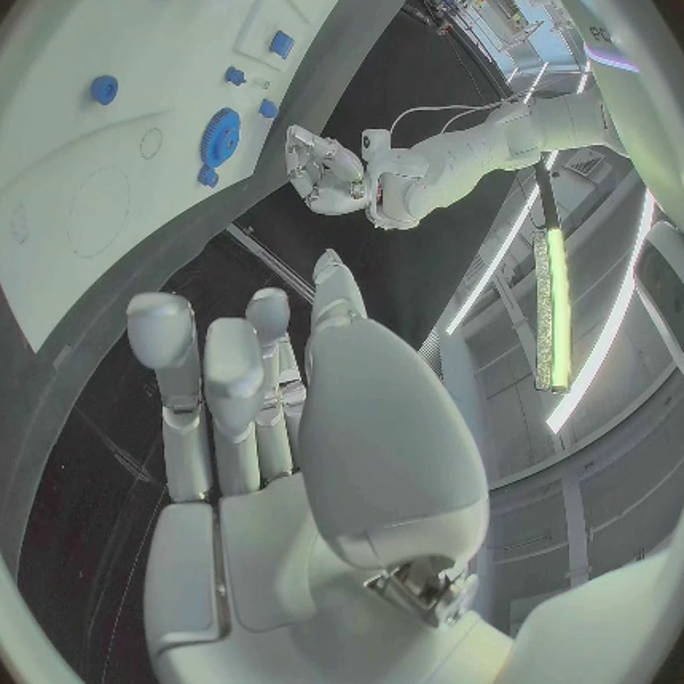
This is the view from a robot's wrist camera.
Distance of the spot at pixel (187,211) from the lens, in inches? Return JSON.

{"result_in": 9}

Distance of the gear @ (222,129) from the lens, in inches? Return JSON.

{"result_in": 7}

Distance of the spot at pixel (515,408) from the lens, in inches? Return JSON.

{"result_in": 83}

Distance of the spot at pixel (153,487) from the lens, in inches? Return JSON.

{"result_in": 19}

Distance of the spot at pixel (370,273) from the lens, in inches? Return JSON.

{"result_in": 49}

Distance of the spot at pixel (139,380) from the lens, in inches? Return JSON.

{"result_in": 21}

